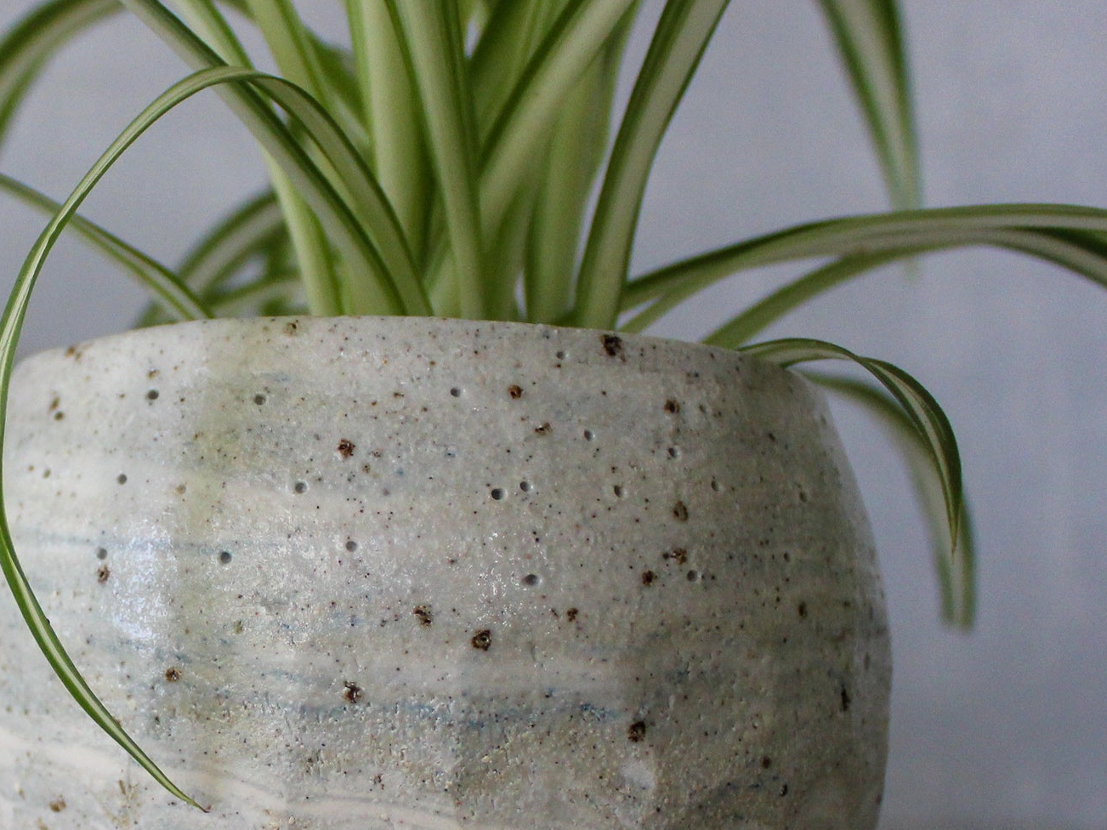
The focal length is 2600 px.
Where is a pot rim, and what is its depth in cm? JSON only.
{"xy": [393, 321], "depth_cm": 30.7}
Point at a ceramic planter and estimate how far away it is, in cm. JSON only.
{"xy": [417, 743], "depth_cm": 29.9}
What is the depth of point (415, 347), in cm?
30.5
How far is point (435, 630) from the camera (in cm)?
29.8
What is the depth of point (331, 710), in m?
0.30
